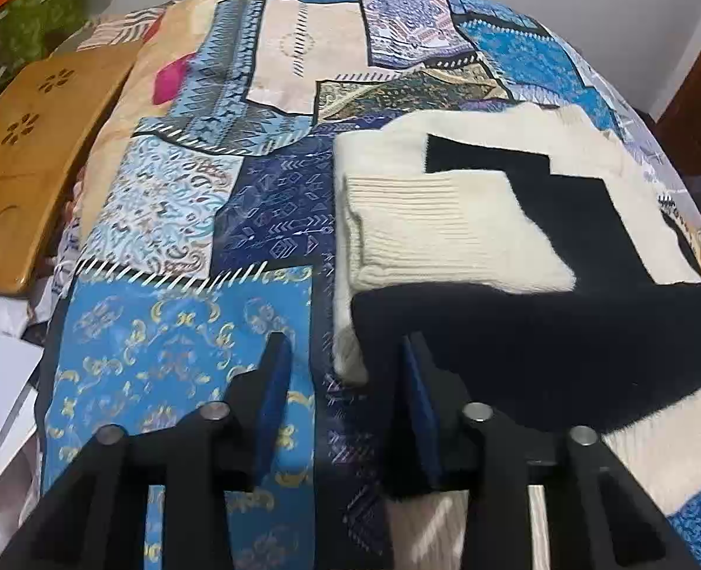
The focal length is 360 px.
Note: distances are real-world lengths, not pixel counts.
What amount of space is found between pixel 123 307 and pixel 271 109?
300 mm

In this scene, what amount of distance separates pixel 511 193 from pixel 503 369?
0.424ft

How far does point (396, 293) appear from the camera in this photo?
0.510 ft

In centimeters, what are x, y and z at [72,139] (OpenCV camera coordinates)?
(-37.6, -18.6, 35.2)

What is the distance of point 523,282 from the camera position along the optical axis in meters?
0.176

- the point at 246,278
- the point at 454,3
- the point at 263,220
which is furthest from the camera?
the point at 454,3

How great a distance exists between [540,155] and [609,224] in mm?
79

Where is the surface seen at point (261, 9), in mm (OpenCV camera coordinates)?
(-143, -437, 445)

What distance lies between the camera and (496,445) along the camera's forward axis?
0.227 ft

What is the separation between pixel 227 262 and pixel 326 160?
0.109m

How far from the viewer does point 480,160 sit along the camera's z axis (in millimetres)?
239

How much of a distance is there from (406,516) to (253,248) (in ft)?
0.625

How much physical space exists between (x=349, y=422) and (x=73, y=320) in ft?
0.663

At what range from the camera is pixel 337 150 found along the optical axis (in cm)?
24.6

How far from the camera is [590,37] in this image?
1.195 meters

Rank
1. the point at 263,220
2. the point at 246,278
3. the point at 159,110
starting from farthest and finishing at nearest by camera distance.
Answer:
the point at 159,110 → the point at 263,220 → the point at 246,278

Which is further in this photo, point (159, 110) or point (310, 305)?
point (159, 110)

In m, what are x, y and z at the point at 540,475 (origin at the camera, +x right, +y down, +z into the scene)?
(0.044, 0.045, 0.067)

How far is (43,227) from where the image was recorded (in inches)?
11.67

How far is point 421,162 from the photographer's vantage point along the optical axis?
238 mm

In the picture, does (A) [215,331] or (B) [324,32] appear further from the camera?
(B) [324,32]

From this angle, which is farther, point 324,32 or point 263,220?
point 324,32

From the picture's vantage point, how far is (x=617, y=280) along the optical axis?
18.3 centimetres
